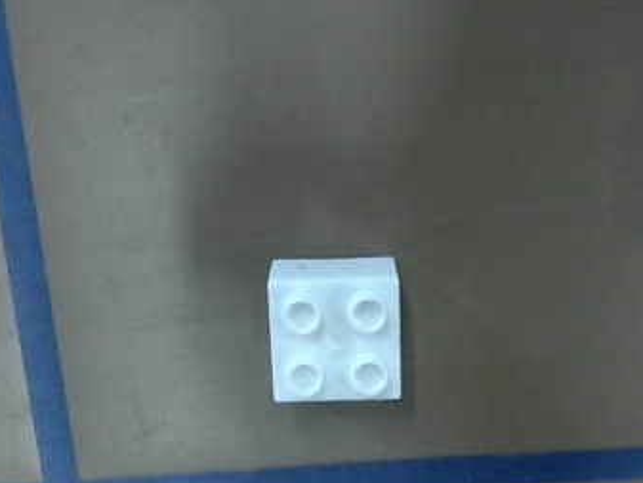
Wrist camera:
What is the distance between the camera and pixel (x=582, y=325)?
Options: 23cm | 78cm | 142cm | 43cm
23cm
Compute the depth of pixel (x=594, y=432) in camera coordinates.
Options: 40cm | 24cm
24cm
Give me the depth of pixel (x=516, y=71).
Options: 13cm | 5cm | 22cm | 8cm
22cm
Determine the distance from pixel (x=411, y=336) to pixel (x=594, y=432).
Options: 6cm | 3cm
6cm
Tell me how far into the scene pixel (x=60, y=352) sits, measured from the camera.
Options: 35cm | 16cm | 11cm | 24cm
24cm
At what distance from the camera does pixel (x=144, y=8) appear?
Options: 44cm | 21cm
21cm
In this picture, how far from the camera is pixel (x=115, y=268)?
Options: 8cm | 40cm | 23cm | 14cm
23cm
